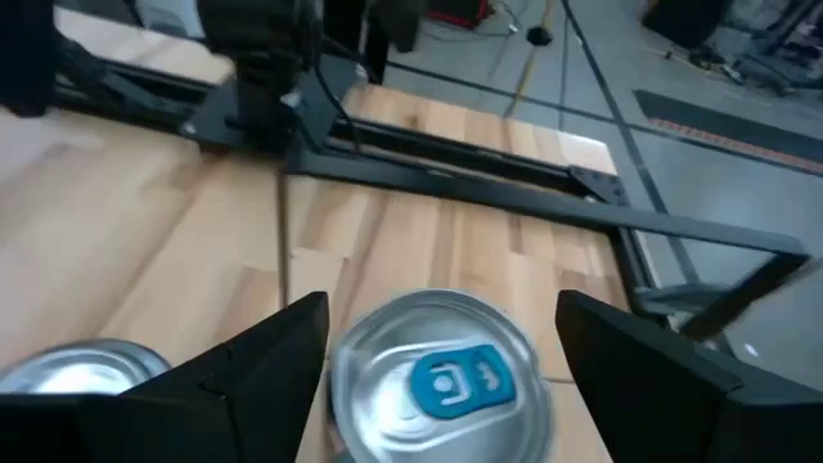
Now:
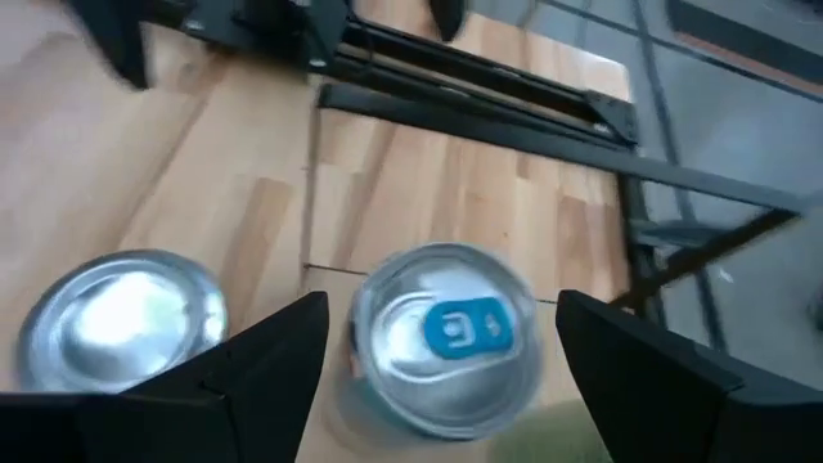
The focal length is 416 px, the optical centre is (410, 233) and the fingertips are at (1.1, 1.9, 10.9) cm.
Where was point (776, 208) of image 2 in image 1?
[779, 253]
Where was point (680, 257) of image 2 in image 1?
[695, 326]
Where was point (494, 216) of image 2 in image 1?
[492, 296]
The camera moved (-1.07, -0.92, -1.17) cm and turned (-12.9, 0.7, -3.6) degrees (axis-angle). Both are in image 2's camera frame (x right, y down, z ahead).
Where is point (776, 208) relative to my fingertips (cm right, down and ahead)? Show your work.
In image 1: (779, 253)
Lens distortion: small
With the camera's turn undone = (779, 253) rotated by (12.9, -0.7, 3.6) degrees = (774, 182)
Shift in y = 182 - 208 = -26 px
Pixels from centre = 182 - 233 = -51 px
Depth = (focal length × move down - pixels from centre × move ahead) / shift = (416 × (-0.92) - (-51) × (-1.17)) / (-26) = (-382.72 - 59.67) / (-26) = -442.39 / (-26) = 17.0 cm
Right of the camera ≈ 15.2 cm
Down from the camera ≈ -1.0 cm
From the fingertips = (right, down, depth) - fingertips = (15.2, -1.0, 17.0) - (1.1, 1.9, 10.9) = (14.1, -2.9, 6.1) cm
Between the fingers? no
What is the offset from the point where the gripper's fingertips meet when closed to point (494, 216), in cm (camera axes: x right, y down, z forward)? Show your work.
In image 1: (492, 296)
Lens distortion: small
With the camera's turn undone = (492, 296) rotated by (12.9, -0.7, 3.6) degrees = (485, 207)
Shift in x = 485 - 494 = -9 px, too small to triangulate
Depth by eye ≈ 35.4 cm
Right of the camera = (x - centre x) × depth / focal length = (494 - 410) × 35.4 / 416 = 7.1 cm
Down from the camera = (y - centre y) × depth / focal length = (216 - 233) × 35.4 / 416 = -1.4 cm
From the fingertips = (right, down, depth) - fingertips = (7.1, -1.4, 35.4) - (1.1, 1.9, 10.9) = (6.0, -3.3, 24.5) cm
Between the fingers? no
